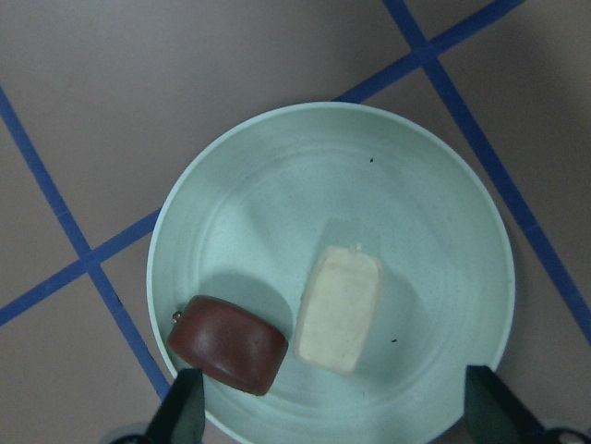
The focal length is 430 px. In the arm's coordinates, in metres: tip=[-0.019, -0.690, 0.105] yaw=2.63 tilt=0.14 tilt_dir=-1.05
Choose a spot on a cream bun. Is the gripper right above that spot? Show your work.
Cream bun: at (338, 310)
Going straight down, the gripper lands at: (335, 335)
Offset right in the image ≈ 0.002 m
Offset up in the image ≈ 0.014 m
Image right, in the arm's axes = (cos(yaw), sin(yaw)) = (cos(2.63), sin(2.63)) = (-0.872, 0.490)
Image up, in the arm's axes = (-sin(yaw), cos(yaw)) = (-0.490, -0.872)
Move = offset right · image right + offset up · image up = 0.002 · (-0.872, 0.490) + 0.014 · (-0.490, -0.872) = (-0.009, -0.011) m
Goal = tip + move = (-0.019, -0.690) + (-0.009, -0.011) = (-0.028, -0.701) m
Length of the move = √((-0.009)² + (-0.011)²) = 0.014 m
Lined up (within 0.02 m)? 0.014 < 0.02, so yes
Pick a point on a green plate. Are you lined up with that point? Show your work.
Green plate: at (442, 203)
Going straight down, the gripper lands at: (335, 335)
Offset right in the image ≈ 0.059 m
Offset up in the image ≈ 0.065 m
Image right, in the arm's axes = (cos(yaw), sin(yaw)) = (cos(2.63), sin(2.63)) = (-0.872, 0.490)
Image up, in the arm's axes = (-sin(yaw), cos(yaw)) = (-0.490, -0.872)
Move = offset right · image right + offset up · image up = 0.059 · (-0.872, 0.490) + 0.065 · (-0.490, -0.872) = (-0.083, -0.028) m
Goal = tip + move = (-0.019, -0.690) + (-0.083, -0.028) = (-0.102, -0.718) m
Length of the move = √((-0.083)² + (-0.028)²) = 0.088 m
Lined up (within 0.02 m)? 0.088 ≥ 0.02, so no
